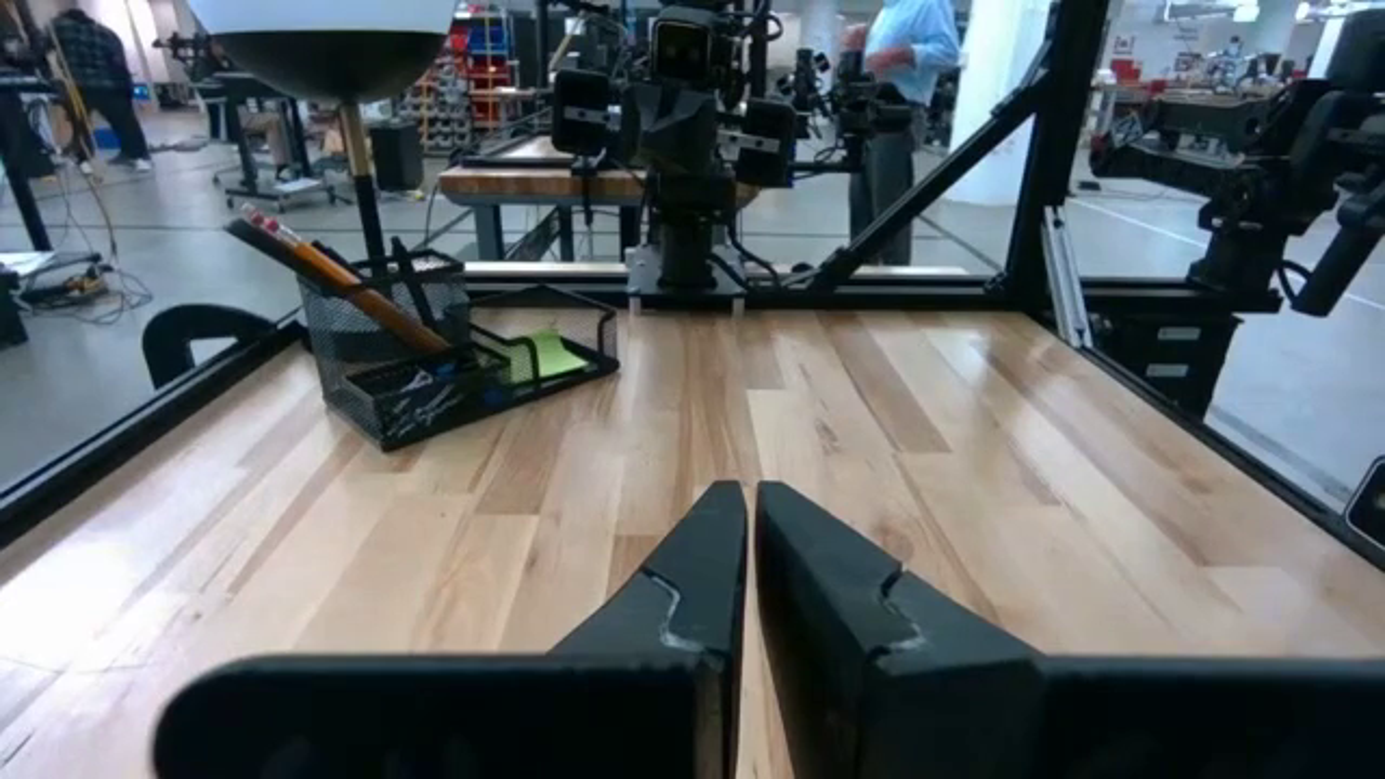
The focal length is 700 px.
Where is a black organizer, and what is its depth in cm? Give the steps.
Position in the image: (503, 371)
Edge pixels: (440, 257), (487, 417)
Size in pixels = sqrt((487 - 440)**2 + (417 - 257)**2) = 167 px
Physical size ~ 13.0 cm
Distance = focal length * physical size / size in pixels = 700 * 13.0 / 167 = 54.5 cm
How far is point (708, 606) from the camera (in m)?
0.067
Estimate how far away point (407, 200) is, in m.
5.287
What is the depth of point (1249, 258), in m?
0.742
